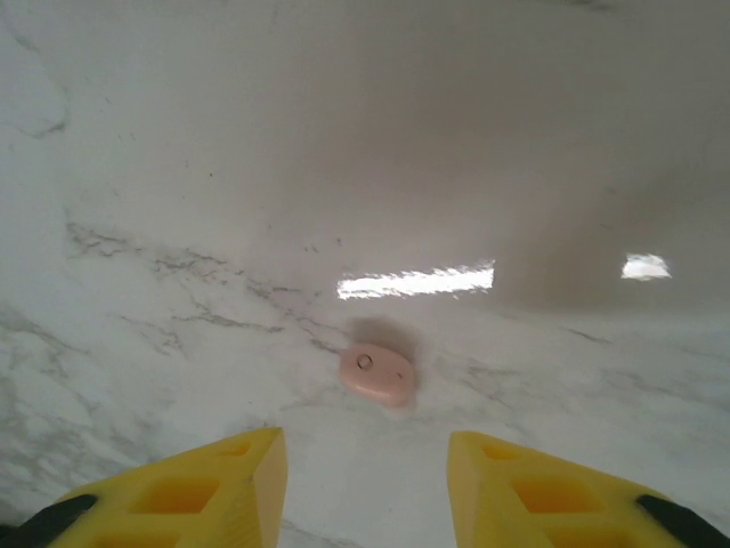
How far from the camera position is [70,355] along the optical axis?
0.676ft

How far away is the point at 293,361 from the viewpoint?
150mm

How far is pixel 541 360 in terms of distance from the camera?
11.4cm

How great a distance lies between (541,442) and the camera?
0.129 m

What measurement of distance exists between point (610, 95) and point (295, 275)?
0.087 metres

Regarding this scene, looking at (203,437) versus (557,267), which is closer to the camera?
(557,267)

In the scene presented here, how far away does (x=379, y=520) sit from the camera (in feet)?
0.600

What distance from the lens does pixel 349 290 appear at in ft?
0.410

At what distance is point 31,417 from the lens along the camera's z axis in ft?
0.870

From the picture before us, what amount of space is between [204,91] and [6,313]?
17.3 centimetres

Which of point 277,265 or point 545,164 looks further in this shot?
point 277,265

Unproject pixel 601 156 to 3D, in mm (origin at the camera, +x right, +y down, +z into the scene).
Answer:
(45, -23, 85)

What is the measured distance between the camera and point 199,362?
0.170 meters

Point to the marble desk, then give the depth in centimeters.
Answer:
[171, 228], 13.8 centimeters

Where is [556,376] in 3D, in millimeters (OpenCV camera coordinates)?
(49, 25, 115)

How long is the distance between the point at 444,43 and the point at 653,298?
6.8 cm

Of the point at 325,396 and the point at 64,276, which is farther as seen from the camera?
the point at 64,276
